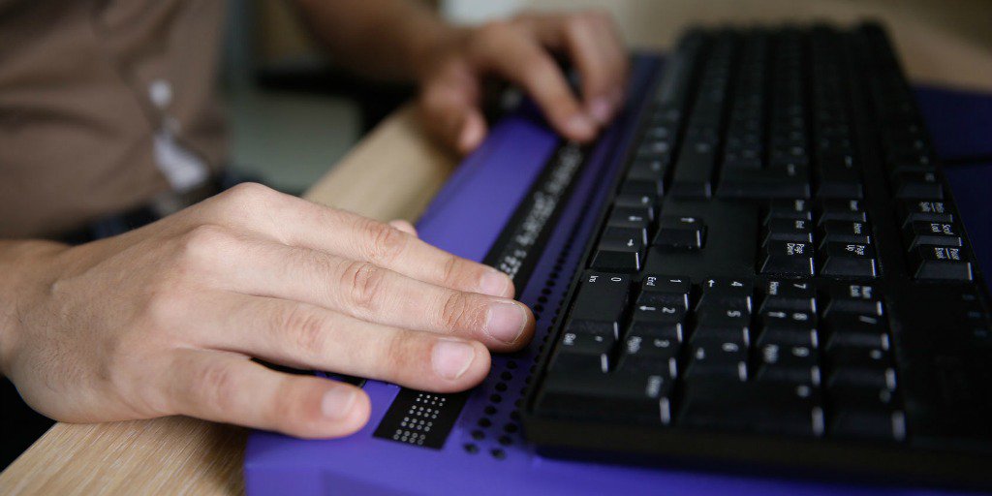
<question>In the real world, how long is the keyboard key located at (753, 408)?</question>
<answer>3.6 centimeters</answer>
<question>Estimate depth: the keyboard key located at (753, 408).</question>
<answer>26.0 centimeters</answer>
